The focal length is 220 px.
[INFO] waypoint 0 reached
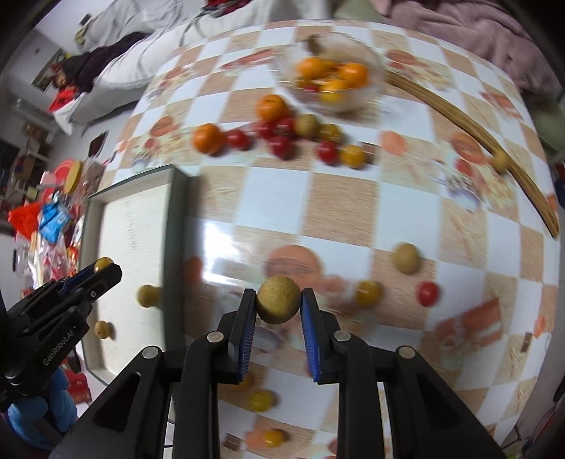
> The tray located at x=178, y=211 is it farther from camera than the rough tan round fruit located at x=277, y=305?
Yes
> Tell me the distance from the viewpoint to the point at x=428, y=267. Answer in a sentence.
I'd estimate 157 millimeters.
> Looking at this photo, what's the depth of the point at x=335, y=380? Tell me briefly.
Close to 63 millimeters.
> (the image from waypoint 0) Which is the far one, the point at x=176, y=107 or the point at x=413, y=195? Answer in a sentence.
The point at x=176, y=107 lies farther out.
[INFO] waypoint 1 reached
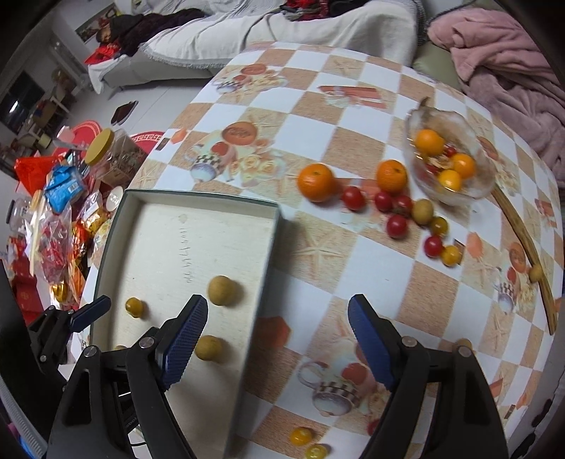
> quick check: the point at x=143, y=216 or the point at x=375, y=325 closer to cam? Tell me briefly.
the point at x=375, y=325
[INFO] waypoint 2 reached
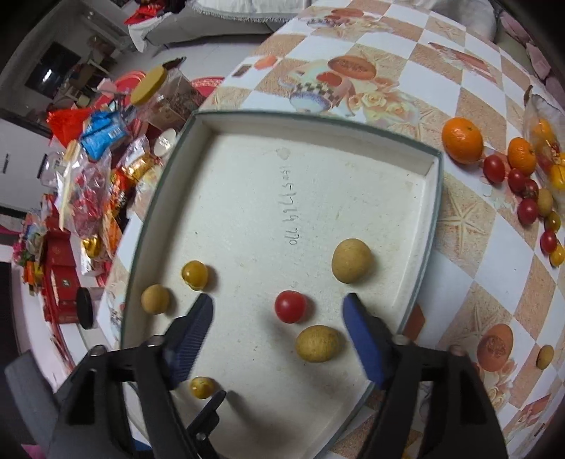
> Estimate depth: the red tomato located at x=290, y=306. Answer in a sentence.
I'd estimate 130 millimeters.
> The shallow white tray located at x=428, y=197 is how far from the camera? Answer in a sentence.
It's 118 millimeters away.
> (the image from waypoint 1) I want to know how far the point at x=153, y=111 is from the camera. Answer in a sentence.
I'd estimate 1189 millimeters.
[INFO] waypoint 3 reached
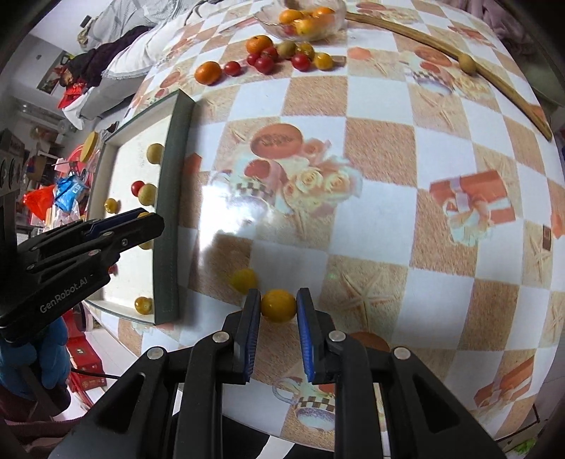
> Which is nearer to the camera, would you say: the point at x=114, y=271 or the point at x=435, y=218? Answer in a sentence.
The point at x=435, y=218 is the nearer one.
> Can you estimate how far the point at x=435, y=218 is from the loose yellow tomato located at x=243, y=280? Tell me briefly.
Looks like 162 millimeters.
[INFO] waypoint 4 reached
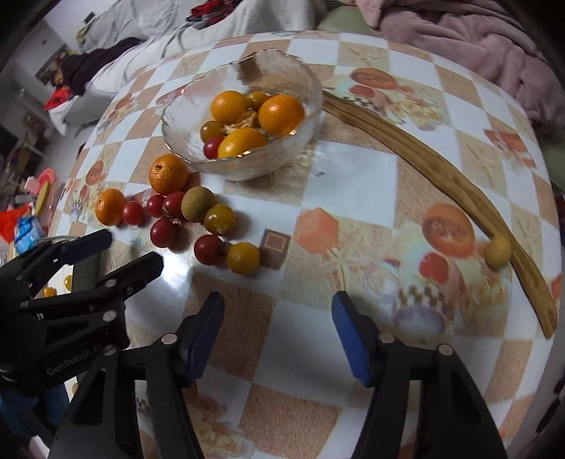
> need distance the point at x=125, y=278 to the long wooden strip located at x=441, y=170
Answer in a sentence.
It comes to 229 millimeters.
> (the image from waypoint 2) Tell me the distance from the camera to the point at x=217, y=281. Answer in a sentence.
The point at x=217, y=281 sits about 168 millimeters away.
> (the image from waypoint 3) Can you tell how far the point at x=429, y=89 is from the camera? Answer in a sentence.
It's 143 millimeters away.
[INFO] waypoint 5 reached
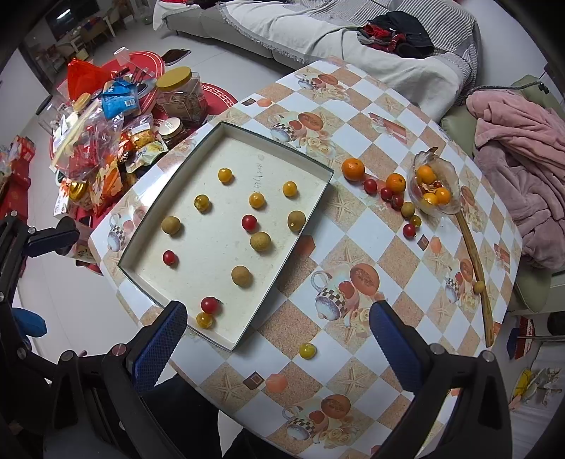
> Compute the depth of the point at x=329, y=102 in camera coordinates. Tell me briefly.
Depth: 382 millimeters.
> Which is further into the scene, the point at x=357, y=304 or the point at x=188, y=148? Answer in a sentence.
The more distant is the point at x=188, y=148.
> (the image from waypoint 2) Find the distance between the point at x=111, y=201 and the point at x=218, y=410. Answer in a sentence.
It's about 450 millimeters.
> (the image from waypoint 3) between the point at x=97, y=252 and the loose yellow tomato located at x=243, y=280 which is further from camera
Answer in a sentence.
The loose yellow tomato located at x=243, y=280 is more distant.
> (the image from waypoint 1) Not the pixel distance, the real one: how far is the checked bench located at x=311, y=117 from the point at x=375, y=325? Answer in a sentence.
It comes to 258 millimeters.
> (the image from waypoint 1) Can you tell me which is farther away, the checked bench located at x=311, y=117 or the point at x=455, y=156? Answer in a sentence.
The checked bench located at x=311, y=117 is further.
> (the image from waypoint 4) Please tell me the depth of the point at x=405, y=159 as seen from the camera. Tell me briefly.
Roughly 139 millimeters from the viewpoint.
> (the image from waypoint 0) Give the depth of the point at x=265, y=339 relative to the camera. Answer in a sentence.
It's 183 millimeters away.
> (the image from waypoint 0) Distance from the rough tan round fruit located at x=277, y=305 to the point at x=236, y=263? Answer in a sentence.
It comes to 103 millimeters.
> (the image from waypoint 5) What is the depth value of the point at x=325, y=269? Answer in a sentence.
It's about 301 millimeters away.
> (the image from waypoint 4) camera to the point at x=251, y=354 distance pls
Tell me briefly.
Roughly 130 millimeters from the viewpoint.
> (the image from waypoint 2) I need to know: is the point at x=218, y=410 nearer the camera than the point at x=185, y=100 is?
Yes
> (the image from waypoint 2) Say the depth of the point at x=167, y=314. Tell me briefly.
Around 181 millimeters.
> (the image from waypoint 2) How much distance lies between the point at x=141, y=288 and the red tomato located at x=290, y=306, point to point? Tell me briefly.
approx 145 millimeters
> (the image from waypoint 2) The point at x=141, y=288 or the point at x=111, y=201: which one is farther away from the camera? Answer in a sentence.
I'd go with the point at x=111, y=201.
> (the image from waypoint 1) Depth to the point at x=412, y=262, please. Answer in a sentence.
Its depth is about 185 millimeters.
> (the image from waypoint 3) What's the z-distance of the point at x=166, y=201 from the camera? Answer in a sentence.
I'd say 206 millimeters.
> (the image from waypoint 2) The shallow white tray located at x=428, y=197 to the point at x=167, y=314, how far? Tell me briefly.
Around 238 millimeters, point to point.
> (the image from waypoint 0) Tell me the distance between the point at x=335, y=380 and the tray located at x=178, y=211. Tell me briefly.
Around 211 millimeters, point to point.
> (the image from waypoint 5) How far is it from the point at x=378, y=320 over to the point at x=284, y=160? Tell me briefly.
approx 298 millimeters
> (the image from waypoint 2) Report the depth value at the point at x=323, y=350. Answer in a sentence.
The depth is 116 millimeters.
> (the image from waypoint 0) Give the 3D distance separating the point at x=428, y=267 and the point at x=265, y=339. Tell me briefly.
Roughly 161 millimeters in a straight line.
